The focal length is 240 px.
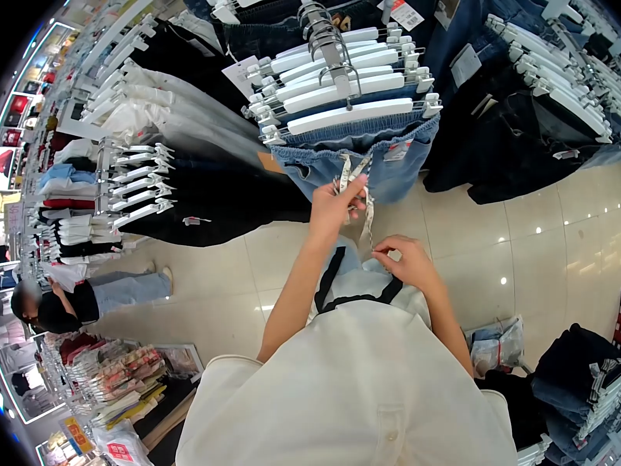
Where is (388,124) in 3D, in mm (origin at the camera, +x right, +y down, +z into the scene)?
(134, -195, 376)

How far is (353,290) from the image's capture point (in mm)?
500

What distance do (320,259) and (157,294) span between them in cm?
216.4

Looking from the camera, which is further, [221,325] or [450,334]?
[221,325]

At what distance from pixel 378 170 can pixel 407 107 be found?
0.857 feet

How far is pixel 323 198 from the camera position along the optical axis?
39.7cm

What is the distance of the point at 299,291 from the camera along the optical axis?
0.391 m

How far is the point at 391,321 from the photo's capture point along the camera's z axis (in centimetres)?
34.9

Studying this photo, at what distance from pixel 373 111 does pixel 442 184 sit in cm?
94.6

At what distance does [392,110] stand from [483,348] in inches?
61.16

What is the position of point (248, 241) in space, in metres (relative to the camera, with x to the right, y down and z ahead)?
(-0.440, 0.053, 1.654)

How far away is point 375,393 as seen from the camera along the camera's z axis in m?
0.203

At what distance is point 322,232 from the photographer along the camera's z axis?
1.278ft

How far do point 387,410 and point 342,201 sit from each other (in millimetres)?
314

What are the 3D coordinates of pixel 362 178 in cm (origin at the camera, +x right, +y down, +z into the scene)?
(8.8, -9.4, 39.7)

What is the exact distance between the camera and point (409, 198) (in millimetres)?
1424

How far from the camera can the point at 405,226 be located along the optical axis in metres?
1.484

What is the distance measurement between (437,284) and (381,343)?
16.8cm

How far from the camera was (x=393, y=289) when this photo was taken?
45.3cm
